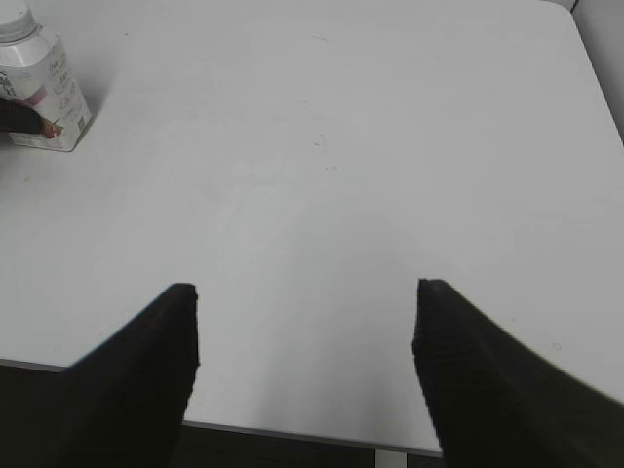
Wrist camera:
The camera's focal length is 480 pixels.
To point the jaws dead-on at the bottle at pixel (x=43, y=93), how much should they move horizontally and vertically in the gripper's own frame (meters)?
left 0.211, up 0.002
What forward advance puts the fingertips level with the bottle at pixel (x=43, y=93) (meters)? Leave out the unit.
0.306
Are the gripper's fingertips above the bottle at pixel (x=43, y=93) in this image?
no
